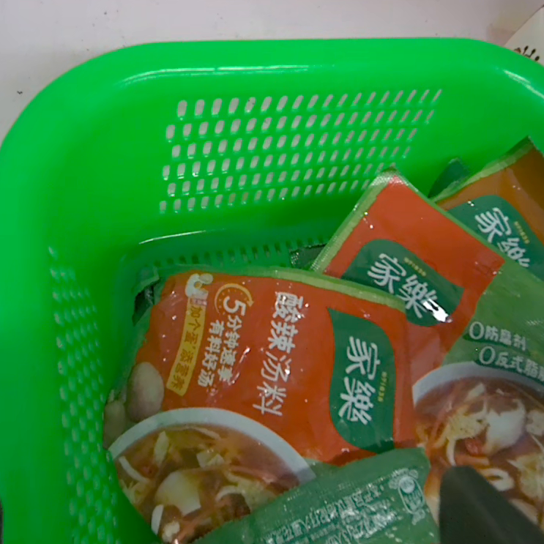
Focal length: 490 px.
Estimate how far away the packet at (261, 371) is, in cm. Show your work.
Physical span: about 12.3 cm
Opposite edges: (110, 442), (402, 306)
Span in the image = sqrt((402 - 110)^2 + (442 - 306)^2) = 322 px
Distance = focal length * physical span / span in the image = 490 * 12.3 / 322 = 18.7 cm
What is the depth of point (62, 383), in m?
0.150
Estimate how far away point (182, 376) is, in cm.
18.5
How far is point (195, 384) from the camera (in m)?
0.184
